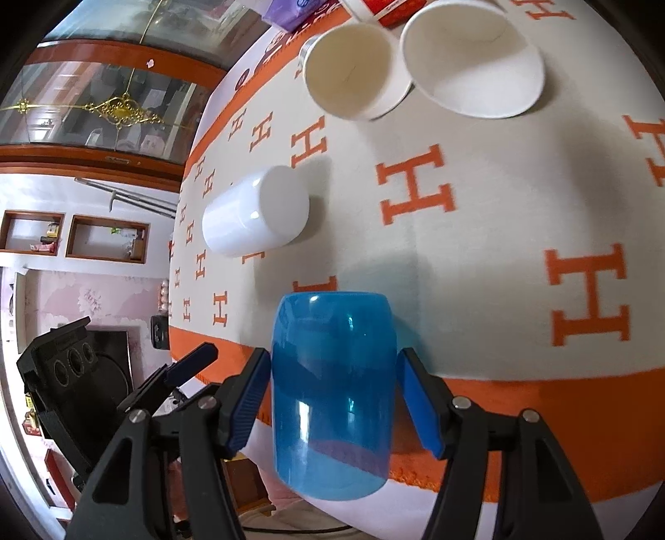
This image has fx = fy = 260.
The camera sees the spot at pixel x=309, y=422 at a depth of 3.9 in.
Judging by eye, the spot at pixel x=319, y=173 is 7.4 in from the camera.
Along the camera's viewing axis, the spot at pixel x=178, y=442 is 2.4 in out.
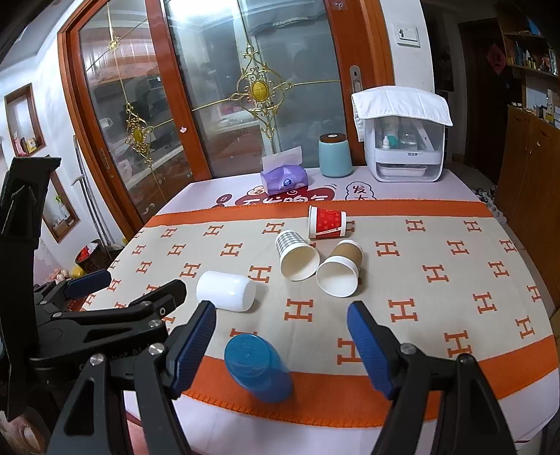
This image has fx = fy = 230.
The camera sees the spot at pixel x=350, y=404 at a depth of 8.2 in.
Judging by eye, the spot at pixel x=321, y=308 is 13.6 in from the camera.
Along the camera's viewing axis, the spot at pixel x=315, y=62 is 24.8 in out.
